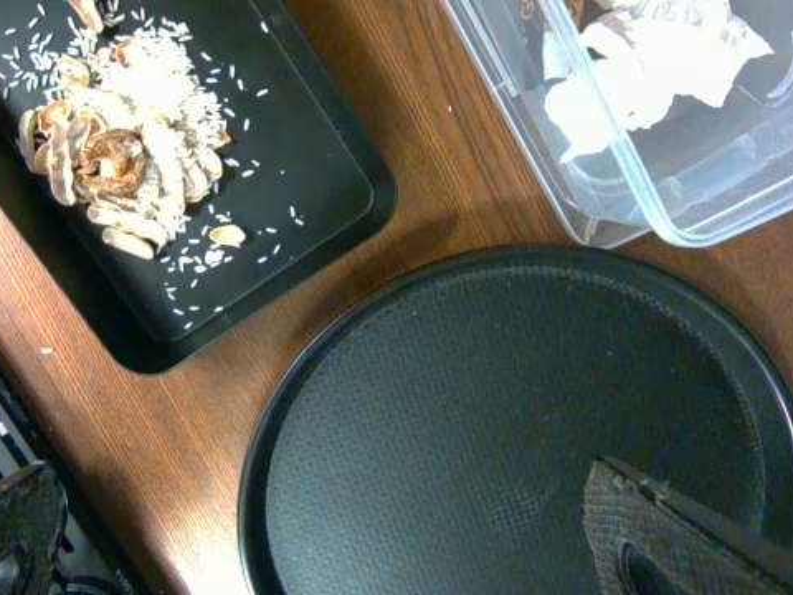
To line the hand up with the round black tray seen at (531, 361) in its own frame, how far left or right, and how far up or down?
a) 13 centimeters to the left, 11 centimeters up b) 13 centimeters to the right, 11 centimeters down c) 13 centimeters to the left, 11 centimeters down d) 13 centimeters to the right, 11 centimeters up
b
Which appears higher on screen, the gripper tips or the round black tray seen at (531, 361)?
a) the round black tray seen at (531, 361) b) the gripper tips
a
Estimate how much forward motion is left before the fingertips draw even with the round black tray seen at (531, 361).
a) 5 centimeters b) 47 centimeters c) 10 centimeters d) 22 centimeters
d
